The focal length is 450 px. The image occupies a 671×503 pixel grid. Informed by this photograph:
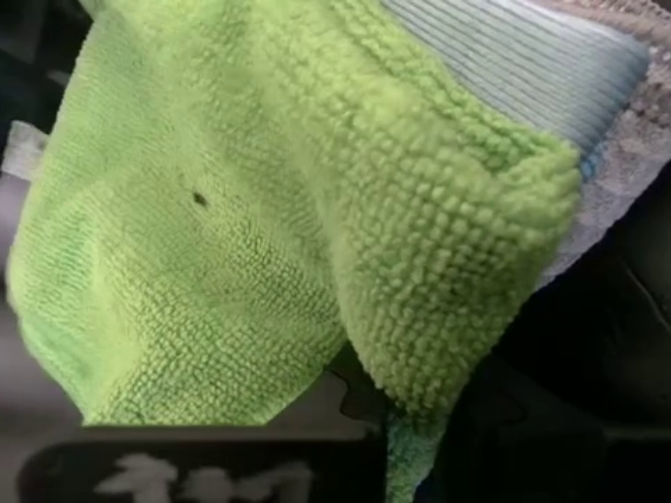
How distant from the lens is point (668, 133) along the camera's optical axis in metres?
0.078

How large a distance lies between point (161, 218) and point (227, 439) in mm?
106

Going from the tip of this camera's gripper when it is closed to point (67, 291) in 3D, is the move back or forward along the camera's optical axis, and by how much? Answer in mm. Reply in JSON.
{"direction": "forward", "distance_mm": 37}

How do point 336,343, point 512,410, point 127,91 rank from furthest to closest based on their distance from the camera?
point 127,91
point 336,343
point 512,410

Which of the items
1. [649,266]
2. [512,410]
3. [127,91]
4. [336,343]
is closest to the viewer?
[512,410]

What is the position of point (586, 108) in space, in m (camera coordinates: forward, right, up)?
(0.075, 0.043, 0.025)

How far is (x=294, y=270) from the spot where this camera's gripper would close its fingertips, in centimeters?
3.0

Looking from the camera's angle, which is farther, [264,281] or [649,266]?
[264,281]

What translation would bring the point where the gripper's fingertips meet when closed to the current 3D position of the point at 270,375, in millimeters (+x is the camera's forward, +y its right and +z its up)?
(3, -32, -11)

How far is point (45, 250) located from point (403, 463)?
130 mm

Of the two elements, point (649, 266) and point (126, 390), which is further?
point (126, 390)

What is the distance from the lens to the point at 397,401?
0.253 feet

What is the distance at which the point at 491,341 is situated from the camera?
77 mm

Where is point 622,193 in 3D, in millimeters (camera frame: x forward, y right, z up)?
(82, 54, 11)

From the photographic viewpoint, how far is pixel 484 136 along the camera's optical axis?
0.246 feet

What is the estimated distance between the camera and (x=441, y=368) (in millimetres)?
76

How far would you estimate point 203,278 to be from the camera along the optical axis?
0.397 ft

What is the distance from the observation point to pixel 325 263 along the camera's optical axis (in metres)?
0.103

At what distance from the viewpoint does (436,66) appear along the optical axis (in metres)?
0.081

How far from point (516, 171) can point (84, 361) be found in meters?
0.133

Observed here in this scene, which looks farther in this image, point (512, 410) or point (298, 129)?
point (298, 129)

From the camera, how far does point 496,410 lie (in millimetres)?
60

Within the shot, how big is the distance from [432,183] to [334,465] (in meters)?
0.050

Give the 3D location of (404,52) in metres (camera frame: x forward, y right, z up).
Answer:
(0.082, 0.013, 0.037)

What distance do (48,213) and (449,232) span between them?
13.5cm

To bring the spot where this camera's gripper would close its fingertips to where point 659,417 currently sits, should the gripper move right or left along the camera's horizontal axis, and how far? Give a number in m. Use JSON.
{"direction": "right", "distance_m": 0.040}
